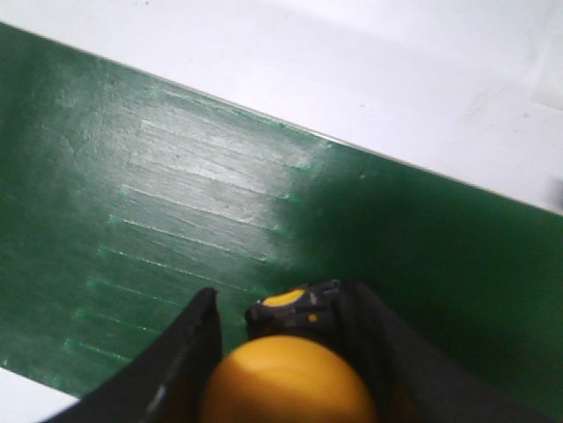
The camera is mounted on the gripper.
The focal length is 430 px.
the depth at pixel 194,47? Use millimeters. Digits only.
266
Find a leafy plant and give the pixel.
Leafy plant not found
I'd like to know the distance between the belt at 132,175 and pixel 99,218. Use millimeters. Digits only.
24
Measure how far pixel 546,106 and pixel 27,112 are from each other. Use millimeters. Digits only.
272
